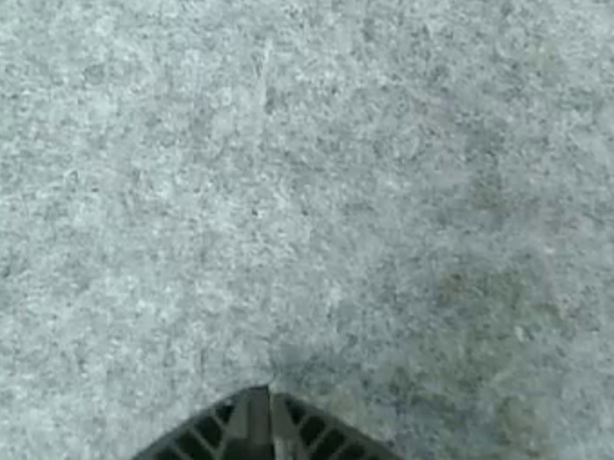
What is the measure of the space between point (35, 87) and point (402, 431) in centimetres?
10.0

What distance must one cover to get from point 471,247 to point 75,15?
9.5 centimetres

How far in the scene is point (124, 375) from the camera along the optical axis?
152mm

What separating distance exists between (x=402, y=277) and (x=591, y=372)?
0.137ft

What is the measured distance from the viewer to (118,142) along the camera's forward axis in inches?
6.54

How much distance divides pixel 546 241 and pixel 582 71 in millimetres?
42

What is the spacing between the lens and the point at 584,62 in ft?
0.607

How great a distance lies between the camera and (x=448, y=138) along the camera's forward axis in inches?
6.91

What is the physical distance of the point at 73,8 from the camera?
0.174 meters

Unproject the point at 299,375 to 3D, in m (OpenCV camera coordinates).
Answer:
(-0.001, 0.028, 0.156)

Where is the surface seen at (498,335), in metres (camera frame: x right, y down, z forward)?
(0.038, 0.021, 0.163)

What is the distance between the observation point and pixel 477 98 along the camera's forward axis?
0.588ft

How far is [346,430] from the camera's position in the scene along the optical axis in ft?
0.383

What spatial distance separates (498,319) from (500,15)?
0.070 m

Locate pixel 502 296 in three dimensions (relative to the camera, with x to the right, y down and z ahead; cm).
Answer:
(4.0, 1.3, 16.6)

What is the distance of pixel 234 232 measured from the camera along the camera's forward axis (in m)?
0.163

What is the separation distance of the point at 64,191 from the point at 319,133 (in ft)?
0.173

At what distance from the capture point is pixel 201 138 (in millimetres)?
169
